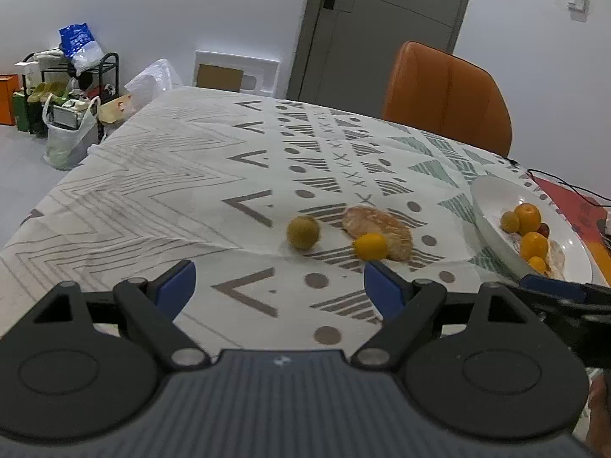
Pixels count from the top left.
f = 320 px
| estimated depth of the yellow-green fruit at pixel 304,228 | 24 centimeters |
